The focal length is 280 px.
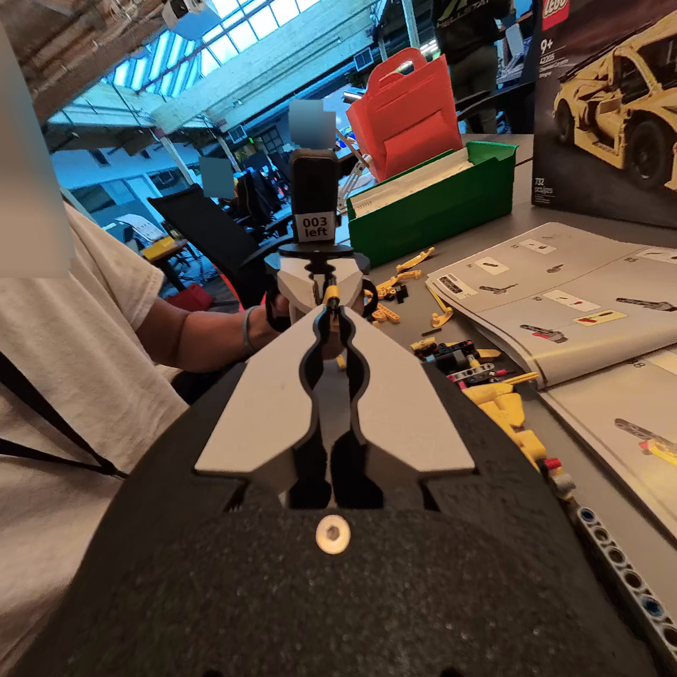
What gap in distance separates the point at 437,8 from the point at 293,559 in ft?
6.887

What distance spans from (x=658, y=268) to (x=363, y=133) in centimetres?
91.3

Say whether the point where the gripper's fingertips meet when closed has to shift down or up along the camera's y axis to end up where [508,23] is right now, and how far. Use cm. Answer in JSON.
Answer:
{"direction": "up", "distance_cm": 278.6}

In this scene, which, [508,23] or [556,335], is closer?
[556,335]

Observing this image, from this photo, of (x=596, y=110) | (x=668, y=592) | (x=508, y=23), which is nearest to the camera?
(x=668, y=592)

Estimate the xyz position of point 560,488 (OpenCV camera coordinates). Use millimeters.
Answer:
(113, 76, 145)

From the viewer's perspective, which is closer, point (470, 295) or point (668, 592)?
point (668, 592)

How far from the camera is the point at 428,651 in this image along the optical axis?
0.125ft

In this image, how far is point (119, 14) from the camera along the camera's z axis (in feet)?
11.411

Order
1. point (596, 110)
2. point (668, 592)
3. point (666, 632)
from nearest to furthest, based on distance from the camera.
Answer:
point (666, 632), point (668, 592), point (596, 110)

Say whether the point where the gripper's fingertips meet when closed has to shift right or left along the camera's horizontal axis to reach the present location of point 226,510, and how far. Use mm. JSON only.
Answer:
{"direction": "left", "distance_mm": 22}

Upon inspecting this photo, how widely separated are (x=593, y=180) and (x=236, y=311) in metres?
2.868

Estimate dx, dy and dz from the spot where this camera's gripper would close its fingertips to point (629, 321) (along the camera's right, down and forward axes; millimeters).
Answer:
(233, 1, 75)

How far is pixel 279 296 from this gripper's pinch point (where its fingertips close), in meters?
0.107

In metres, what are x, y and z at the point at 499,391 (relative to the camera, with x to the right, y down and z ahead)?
(0.099, 0.033, 0.175)

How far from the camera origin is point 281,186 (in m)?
4.938

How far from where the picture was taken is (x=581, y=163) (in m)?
0.370

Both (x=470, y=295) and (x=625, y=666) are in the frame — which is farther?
(x=470, y=295)

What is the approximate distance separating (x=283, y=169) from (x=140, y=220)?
1.988m

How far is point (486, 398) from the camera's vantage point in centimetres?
17.6

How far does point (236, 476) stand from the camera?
63 mm

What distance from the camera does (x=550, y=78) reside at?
0.366 metres

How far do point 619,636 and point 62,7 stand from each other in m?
5.694

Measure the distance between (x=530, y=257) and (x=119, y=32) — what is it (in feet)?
18.970

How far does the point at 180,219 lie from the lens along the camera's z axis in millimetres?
1046

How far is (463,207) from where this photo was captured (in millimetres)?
482

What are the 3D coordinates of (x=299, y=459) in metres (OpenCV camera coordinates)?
(-0.010, 0.030, 0.069)
